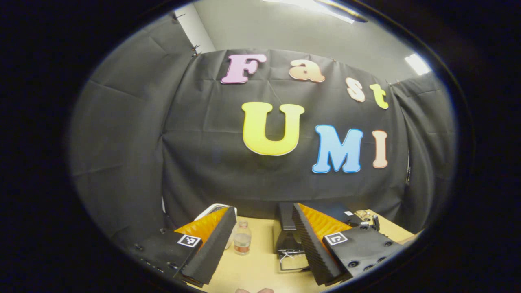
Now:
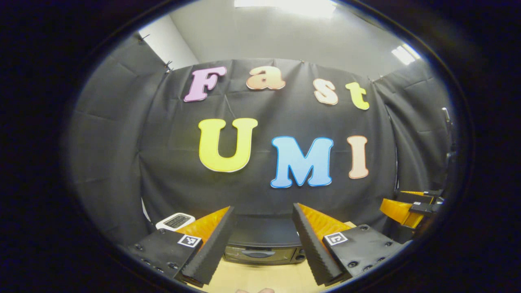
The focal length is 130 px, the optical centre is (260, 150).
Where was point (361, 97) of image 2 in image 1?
[382, 97]
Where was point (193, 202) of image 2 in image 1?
[228, 189]
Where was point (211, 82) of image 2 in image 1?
[251, 67]
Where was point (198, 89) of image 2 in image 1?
[237, 72]
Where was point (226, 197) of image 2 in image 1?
[268, 182]
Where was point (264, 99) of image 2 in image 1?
[306, 89]
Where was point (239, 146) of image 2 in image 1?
[287, 130]
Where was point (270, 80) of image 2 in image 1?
[310, 73]
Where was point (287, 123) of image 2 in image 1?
[326, 113]
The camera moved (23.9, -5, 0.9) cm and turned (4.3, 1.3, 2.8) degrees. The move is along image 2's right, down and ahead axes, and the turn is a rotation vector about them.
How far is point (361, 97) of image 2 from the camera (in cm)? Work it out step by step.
In image 1: (382, 97)
Lens distortion: too large to triangulate
Depth ≈ 73.4 cm
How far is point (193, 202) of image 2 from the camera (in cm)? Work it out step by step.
In image 1: (228, 189)
Lens distortion: too large to triangulate
Depth ≈ 70.4 cm
